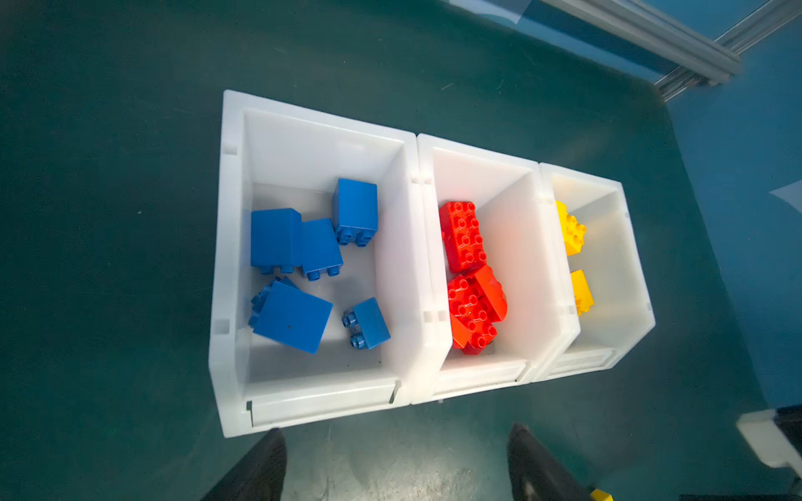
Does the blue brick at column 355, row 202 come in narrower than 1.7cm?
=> No
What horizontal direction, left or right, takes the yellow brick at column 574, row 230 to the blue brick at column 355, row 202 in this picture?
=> Left
